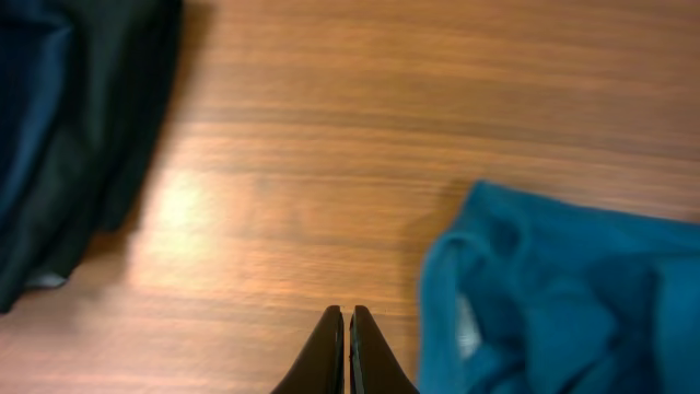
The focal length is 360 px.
depth to the spot at (523, 375) = 26.8 centimetres.
camera-to-shirt at (569, 296) distance = 28.0 centimetres.
the spot at (392, 324) z distance from camera = 28.3 centimetres.
